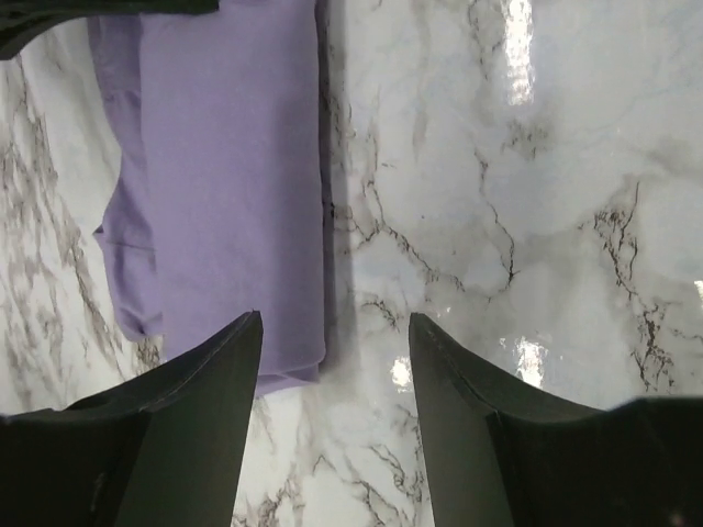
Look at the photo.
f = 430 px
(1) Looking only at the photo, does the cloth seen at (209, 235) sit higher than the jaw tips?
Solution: Yes.
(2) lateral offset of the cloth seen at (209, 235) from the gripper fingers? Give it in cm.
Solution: 5.7 centimetres left.
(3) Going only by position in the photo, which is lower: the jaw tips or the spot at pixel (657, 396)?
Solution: The spot at pixel (657, 396).
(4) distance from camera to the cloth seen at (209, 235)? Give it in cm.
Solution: 18.7 centimetres.
